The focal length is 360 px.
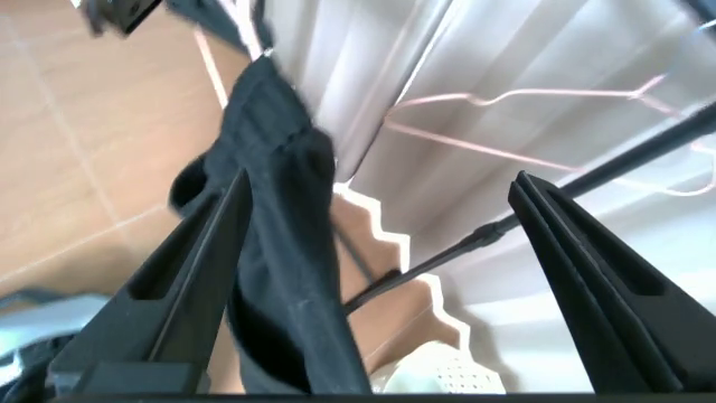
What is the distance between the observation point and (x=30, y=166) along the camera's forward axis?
1.152 m

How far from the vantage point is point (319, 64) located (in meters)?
1.250

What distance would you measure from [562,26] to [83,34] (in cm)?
165.7

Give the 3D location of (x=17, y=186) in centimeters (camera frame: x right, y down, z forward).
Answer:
(-106.2, -4.8, 111.6)

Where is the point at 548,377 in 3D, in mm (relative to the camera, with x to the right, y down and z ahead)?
(594, 545, 1108)

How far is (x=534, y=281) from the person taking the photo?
0.969m

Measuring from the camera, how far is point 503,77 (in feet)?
2.452

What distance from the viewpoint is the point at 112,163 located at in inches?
49.04

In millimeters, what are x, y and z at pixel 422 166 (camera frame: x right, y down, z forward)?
(204, -110, 1122)

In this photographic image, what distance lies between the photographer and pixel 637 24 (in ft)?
1.713

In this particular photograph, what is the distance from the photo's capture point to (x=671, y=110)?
534 millimetres

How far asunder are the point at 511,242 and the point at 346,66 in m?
0.725

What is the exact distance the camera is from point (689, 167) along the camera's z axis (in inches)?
21.75

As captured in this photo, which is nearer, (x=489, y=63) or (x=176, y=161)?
(x=489, y=63)

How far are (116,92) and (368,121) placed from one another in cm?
96.6

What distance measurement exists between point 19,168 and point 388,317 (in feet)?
4.338

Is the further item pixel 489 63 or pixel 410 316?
pixel 410 316

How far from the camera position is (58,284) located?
105.9cm

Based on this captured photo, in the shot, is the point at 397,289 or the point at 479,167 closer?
the point at 479,167

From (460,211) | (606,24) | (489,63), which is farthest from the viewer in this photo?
(460,211)

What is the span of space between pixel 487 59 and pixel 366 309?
0.927 m

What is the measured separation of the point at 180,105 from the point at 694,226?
61.12 inches

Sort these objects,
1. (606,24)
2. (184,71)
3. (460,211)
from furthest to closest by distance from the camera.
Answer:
(184,71) > (460,211) > (606,24)
